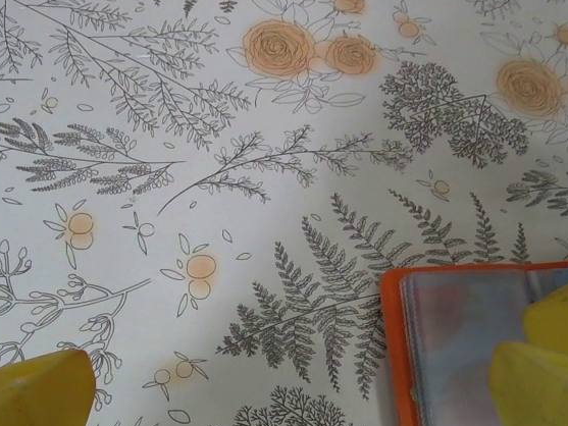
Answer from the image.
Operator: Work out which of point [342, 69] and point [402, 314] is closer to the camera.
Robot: point [402, 314]
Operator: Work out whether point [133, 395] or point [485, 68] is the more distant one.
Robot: point [485, 68]
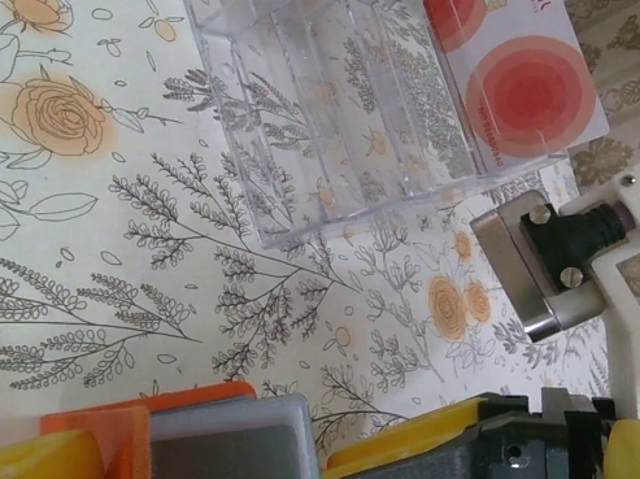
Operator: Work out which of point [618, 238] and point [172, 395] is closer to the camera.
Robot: point [618, 238]
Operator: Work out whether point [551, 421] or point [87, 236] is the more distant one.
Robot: point [87, 236]
